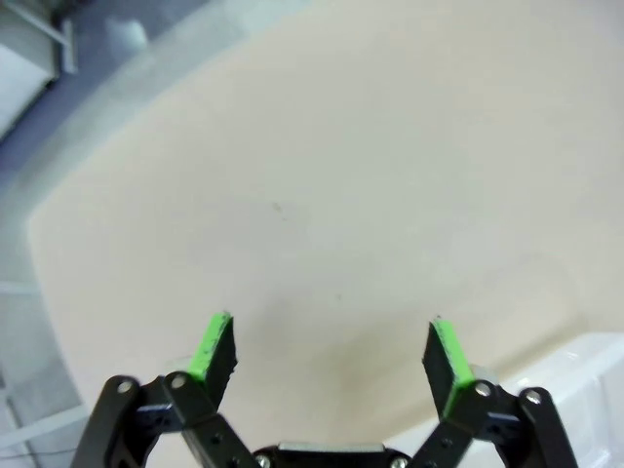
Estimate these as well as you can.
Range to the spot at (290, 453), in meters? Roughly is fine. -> 0.08 m.
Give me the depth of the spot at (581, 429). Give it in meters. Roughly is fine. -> 0.23 m.
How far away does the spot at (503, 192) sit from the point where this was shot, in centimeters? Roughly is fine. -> 26 cm.
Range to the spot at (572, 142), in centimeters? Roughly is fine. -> 25 cm.
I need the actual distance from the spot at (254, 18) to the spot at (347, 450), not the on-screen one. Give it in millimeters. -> 1659 mm.
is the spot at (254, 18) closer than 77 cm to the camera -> No.
